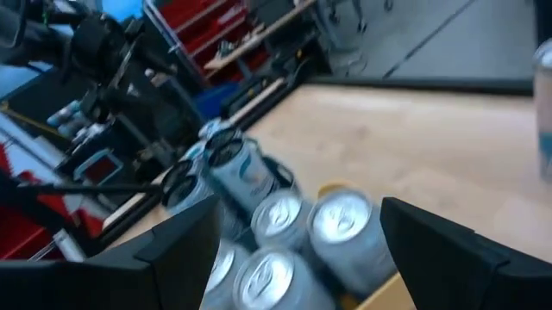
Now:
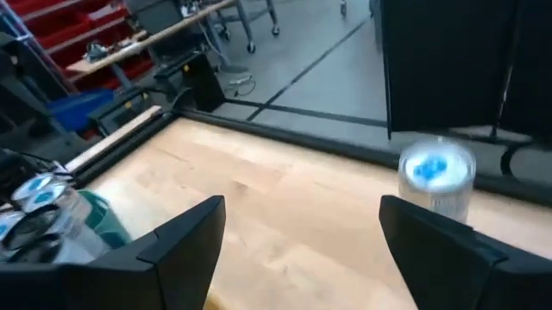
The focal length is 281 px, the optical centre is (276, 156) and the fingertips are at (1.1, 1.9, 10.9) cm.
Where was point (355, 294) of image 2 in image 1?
[483, 203]
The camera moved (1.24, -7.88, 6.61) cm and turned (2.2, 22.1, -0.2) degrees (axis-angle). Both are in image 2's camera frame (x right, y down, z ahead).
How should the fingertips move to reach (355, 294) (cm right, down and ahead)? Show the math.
Same point in image 1: (483, 203)
Lens distortion: small
With the camera's turn undone = (483, 203) rotated by (-2.2, -22.1, 0.2) degrees = (348, 206)
Disparity in y = 206 - 294 = -88 px
Pixels from centre = 206 - 156 = 50 px
Depth = (focal length · move down - pixels from centre · move ahead) / disparity = (281 · (-7.88) - 50 · 6.61) / (-88) = (-2214.28 - 330.5) / (-88) = -2544.78 / (-88) = 28.9 cm
Right of the camera ≈ 8.3 cm
Down from the camera ≈ 14.4 cm
From the fingertips = (right, down, depth) - fingertips = (8.3, 14.4, 28.9) - (1.1, 1.9, 10.9) = (7.2, 12.5, 18.0) cm
Between the fingers? no
